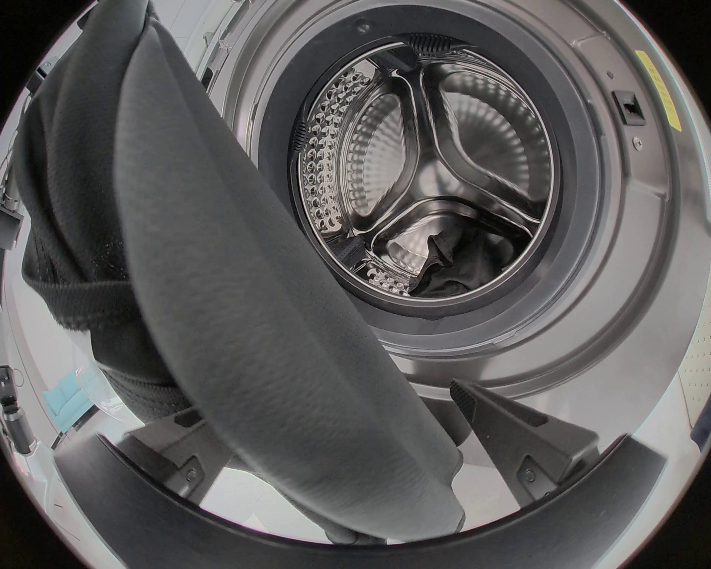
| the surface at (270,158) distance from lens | 194mm |
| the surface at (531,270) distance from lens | 126mm |
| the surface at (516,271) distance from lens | 148mm |
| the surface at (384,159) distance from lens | 376mm |
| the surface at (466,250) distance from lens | 257mm |
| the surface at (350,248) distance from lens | 437mm |
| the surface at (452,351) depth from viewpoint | 154mm |
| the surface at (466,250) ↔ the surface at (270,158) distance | 290mm |
